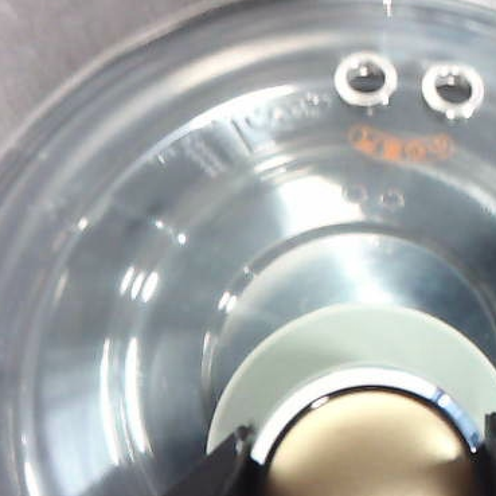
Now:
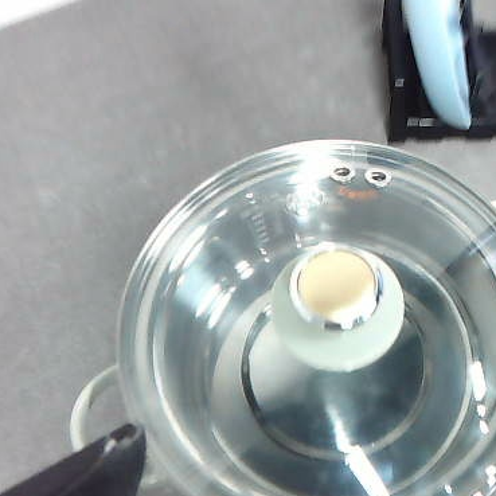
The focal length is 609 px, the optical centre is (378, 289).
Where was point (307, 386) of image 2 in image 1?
hidden
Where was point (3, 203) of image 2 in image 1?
out of view
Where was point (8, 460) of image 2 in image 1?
out of view
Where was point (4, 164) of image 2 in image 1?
out of view
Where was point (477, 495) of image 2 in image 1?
out of view
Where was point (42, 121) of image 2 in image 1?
out of view
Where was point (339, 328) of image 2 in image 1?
out of view
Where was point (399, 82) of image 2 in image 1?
out of view
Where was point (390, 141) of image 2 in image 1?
out of view
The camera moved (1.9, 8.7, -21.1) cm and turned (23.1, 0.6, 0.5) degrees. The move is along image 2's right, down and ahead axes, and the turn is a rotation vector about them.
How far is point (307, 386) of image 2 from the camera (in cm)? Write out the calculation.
Match in image 1: hidden, so can't triangulate
Depth: about 43.5 cm
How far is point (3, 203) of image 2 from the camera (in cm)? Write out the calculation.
Match in image 1: out of view, so can't triangulate
Depth: about 52.8 cm
